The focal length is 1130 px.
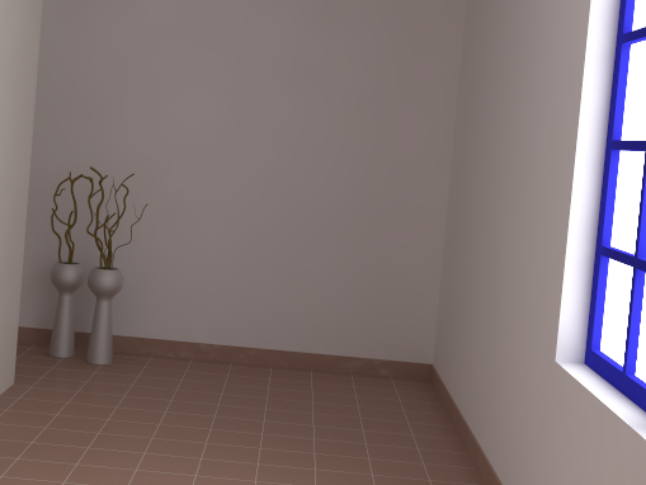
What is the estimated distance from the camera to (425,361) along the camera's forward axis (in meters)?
6.78

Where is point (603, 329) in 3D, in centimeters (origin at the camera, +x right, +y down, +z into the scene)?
(91, 28, 374)

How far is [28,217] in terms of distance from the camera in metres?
6.66

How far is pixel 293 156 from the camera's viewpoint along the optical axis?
6.66m

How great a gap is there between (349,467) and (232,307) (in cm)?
211

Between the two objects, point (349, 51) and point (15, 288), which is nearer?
point (15, 288)

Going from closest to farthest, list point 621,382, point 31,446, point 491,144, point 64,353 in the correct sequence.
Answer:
point 621,382
point 31,446
point 491,144
point 64,353

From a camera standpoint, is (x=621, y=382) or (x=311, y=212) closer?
(x=621, y=382)

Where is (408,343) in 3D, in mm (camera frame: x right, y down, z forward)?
(503, 598, 6771)

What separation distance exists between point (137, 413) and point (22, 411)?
1.77 feet

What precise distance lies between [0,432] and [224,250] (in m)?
2.19

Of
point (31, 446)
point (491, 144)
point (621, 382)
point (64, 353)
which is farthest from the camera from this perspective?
point (64, 353)

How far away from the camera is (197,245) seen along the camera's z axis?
6.70 metres

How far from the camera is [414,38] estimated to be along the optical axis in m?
6.61

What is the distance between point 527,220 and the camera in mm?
4368

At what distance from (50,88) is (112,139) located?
1.57 ft

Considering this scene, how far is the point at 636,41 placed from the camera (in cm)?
349

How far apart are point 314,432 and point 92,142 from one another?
2380 mm

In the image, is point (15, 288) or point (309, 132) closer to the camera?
point (15, 288)

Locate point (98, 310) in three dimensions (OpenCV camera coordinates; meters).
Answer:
(-1.27, 0.38, 6.33)

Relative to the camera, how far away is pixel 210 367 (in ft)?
21.5

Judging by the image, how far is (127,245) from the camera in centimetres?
669

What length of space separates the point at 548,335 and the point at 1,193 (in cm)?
262
